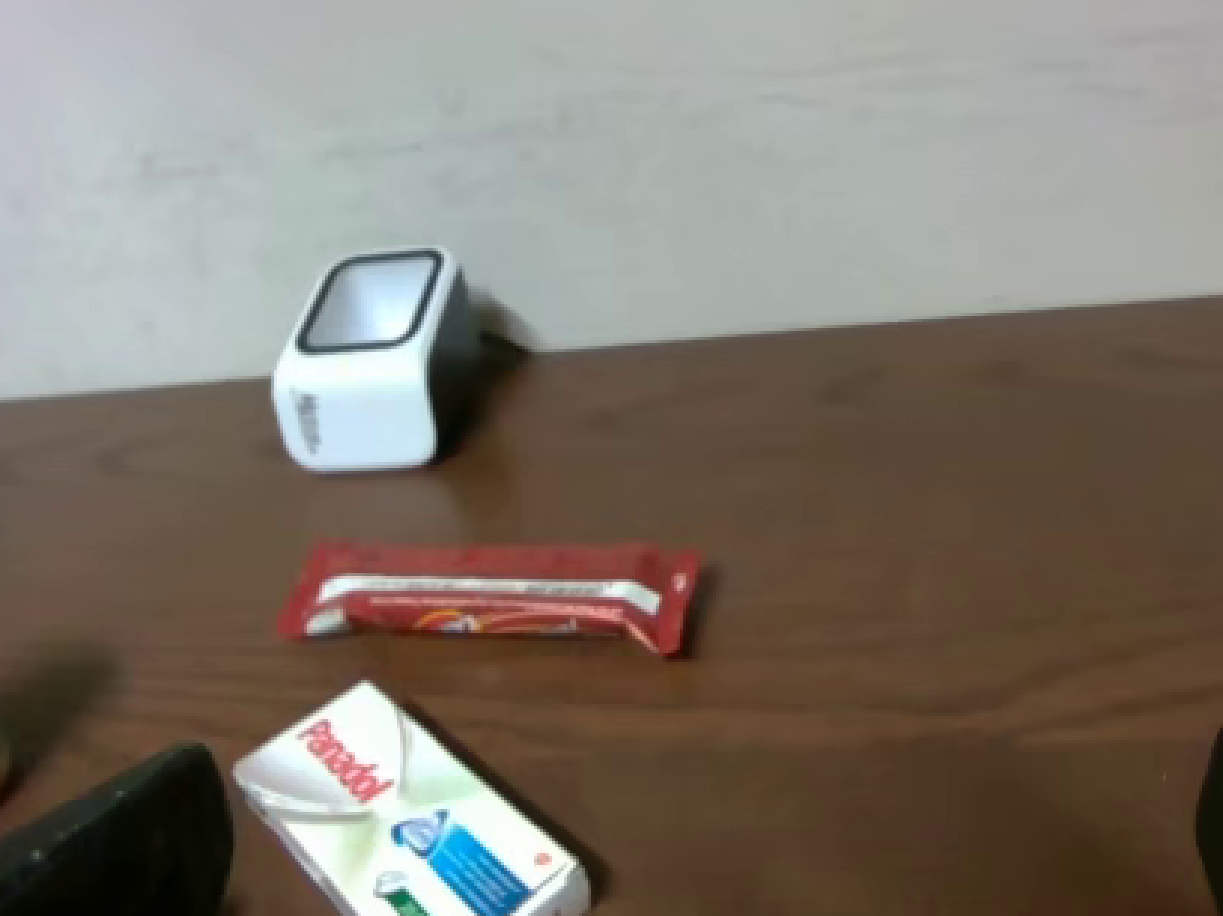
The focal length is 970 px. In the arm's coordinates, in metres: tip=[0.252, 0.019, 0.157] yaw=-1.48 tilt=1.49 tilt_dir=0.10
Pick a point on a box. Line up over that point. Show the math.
Box: pixel (451, 881)
Spot straight below the gripper: below the picture
Gap right in the picture ~ -0.089 m
Gap up in the picture ~ 0.110 m
Picture right, in the arm's axes = (cos(yaw), sin(yaw)) = (cos(-1.48), sin(-1.48)) = (0.091, -0.996)
Picture up, in the arm's axes = (-sin(yaw), cos(yaw)) = (0.996, 0.091)
Move = gap right * picture right + gap up * picture up = -0.089 * (0.091, -0.996) + 0.110 * (0.996, 0.091) = (0.101, 0.099) m
New position = tip + move = (0.252, 0.019) + (0.101, 0.099) = (0.353, 0.118) m
Distance to move = sqrt(0.101**2 + 0.099**2) = 0.141 m
Lined up before moving (within 0.02 m)? 0.141 >= 0.02, so no
